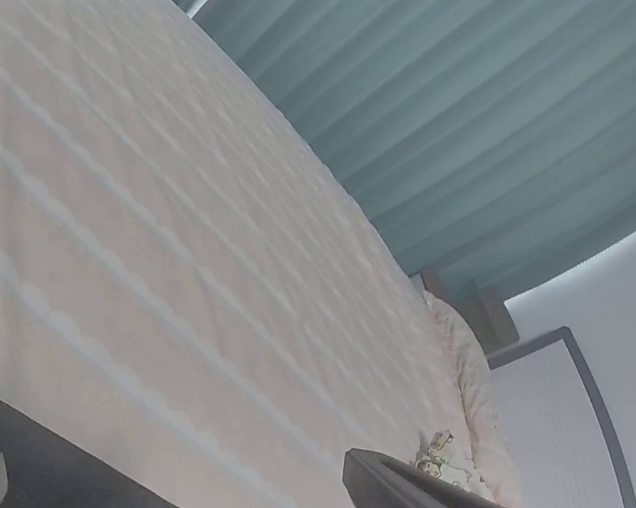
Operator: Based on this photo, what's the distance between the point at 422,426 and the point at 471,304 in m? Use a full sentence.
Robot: In the real scene, the point at 422,426 and the point at 471,304 are separated by 1.168 m, point to point.
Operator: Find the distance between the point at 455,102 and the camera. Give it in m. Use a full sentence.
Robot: From the viewpoint of this photo, the point at 455,102 is 1.358 m away.
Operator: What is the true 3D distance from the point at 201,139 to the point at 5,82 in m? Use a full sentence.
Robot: The distance of the point at 201,139 from the point at 5,82 is about 0.294 m.
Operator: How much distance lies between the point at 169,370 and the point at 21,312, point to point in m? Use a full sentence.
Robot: The point at 21,312 lies at a distance from the point at 169,370 of about 0.122 m.
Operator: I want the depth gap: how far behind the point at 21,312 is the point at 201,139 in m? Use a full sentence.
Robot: The depth of the point at 201,139 minus the depth of the point at 21,312 comes out to 0.340 m.
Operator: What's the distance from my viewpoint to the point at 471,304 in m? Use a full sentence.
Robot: In this image, the depth of the point at 471,304 is roughly 1.789 m.
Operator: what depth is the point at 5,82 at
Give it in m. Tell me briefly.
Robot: The depth of the point at 5,82 is 0.238 m.
